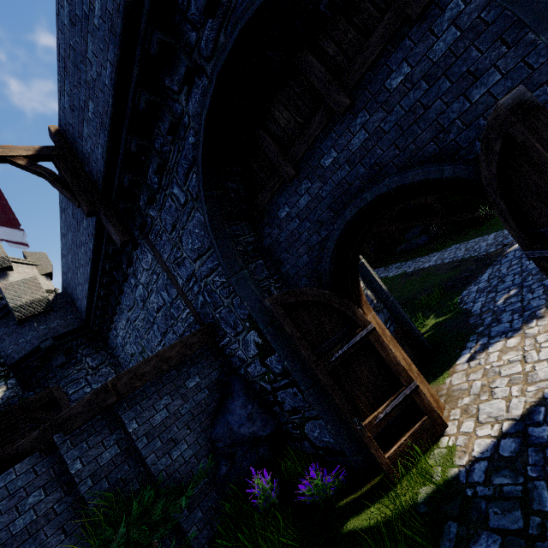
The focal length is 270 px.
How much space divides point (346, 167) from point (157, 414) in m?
5.97

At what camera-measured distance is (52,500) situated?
188 inches

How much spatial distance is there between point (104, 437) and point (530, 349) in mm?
8193

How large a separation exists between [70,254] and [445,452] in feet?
43.9

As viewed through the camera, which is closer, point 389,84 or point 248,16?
point 248,16

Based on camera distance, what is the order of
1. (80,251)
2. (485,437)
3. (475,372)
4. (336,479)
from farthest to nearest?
(80,251), (475,372), (336,479), (485,437)

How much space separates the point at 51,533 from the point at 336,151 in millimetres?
7906

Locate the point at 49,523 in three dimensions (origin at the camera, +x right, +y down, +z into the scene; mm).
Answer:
(-3800, 4220, 4633)

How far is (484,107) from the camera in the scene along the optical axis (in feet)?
10.4

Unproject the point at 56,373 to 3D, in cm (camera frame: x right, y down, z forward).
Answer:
(-1020, 467, 1283)

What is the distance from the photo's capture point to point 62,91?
22.2ft

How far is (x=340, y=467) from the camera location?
530cm

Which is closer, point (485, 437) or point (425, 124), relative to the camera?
point (425, 124)

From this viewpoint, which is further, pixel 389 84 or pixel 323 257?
pixel 323 257

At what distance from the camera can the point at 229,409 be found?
6.18m

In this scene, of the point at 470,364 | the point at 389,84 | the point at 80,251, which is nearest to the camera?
the point at 389,84

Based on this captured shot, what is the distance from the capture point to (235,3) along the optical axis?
367 centimetres

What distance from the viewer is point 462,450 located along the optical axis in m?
4.05

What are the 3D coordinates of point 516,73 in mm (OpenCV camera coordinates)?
(2601, -2151, 2936)

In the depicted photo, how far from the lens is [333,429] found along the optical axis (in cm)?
489

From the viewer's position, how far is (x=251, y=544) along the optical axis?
449 centimetres

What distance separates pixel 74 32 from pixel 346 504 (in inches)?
399

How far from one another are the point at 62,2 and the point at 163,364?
296 inches
